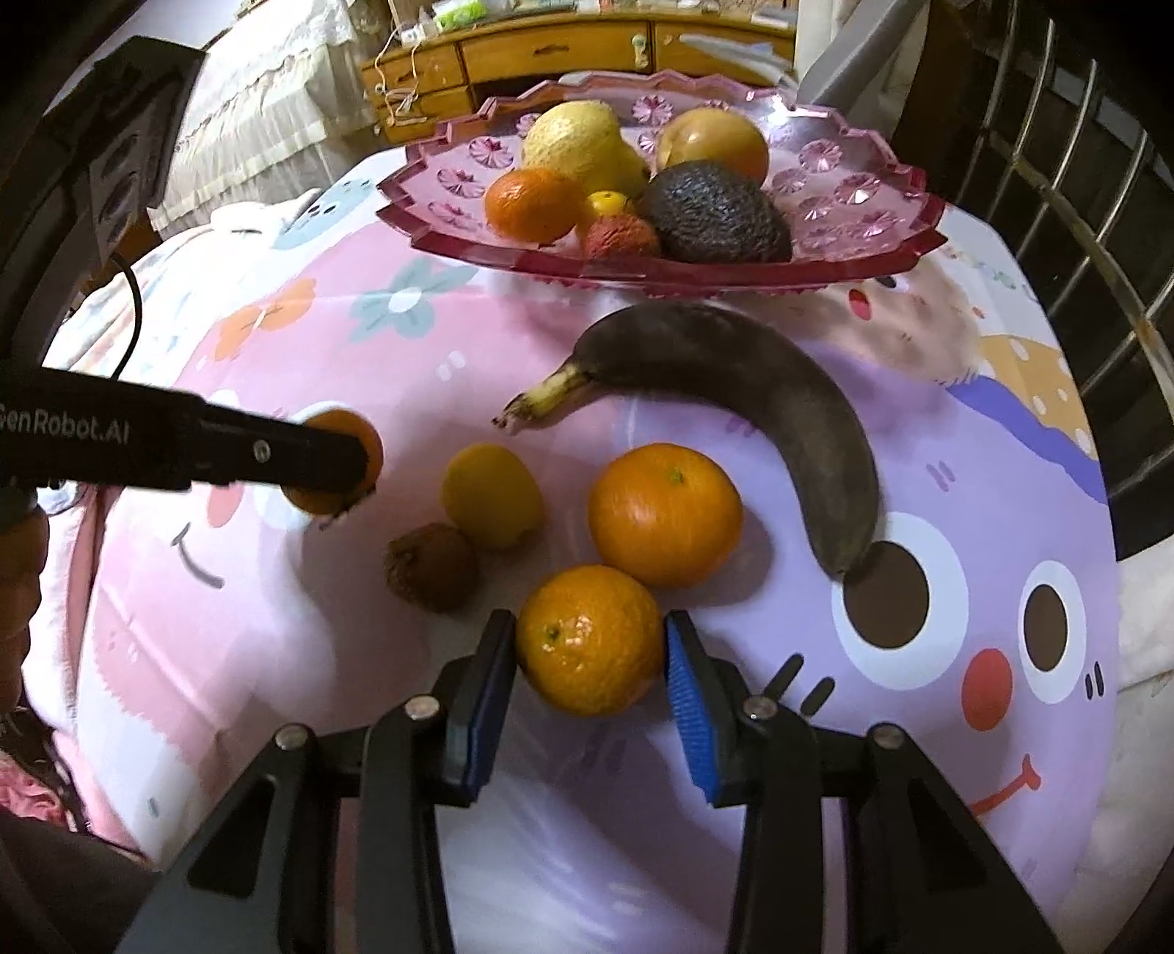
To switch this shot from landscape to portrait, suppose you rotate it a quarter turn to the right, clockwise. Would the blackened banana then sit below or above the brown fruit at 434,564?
below
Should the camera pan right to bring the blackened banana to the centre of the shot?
yes
